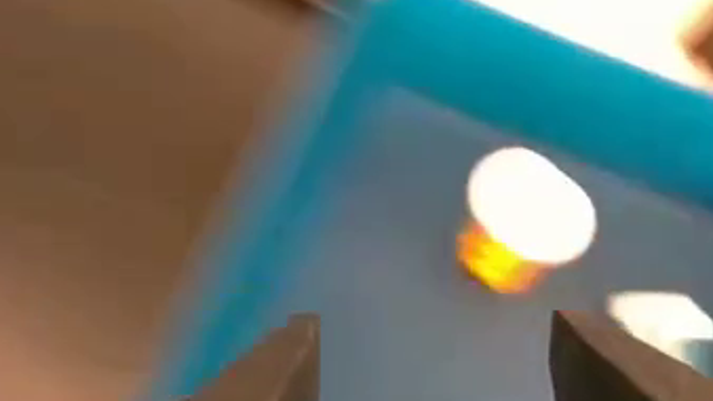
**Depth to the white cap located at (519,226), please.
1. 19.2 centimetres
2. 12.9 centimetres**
1.

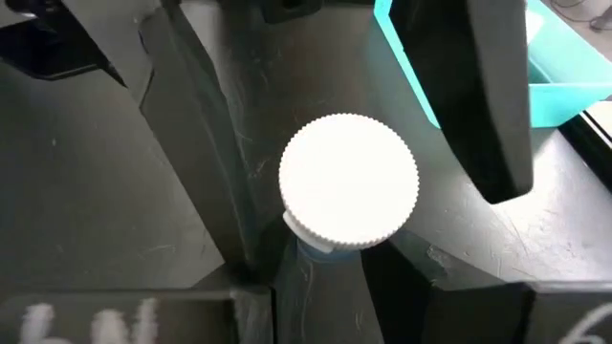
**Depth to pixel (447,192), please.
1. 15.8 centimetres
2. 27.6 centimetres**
2.

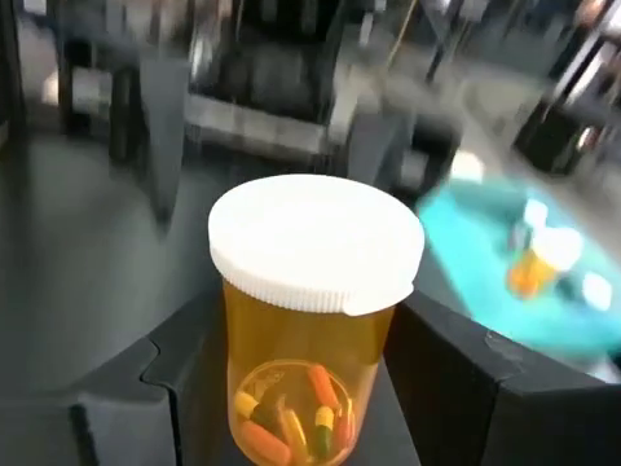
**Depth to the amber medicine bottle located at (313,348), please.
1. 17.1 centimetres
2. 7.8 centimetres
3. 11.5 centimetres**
2.

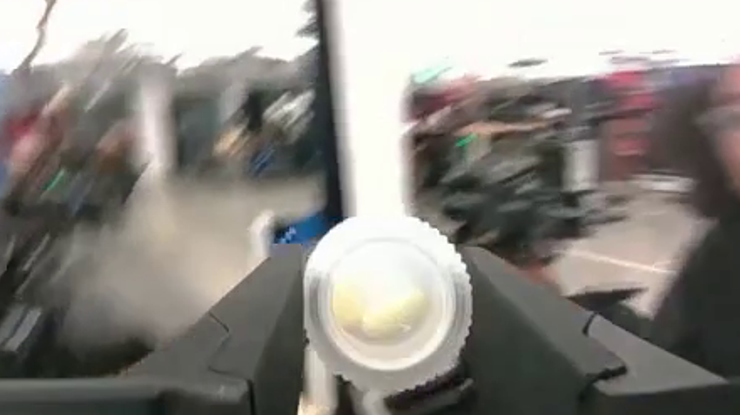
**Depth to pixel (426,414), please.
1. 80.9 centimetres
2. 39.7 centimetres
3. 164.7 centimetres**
1.

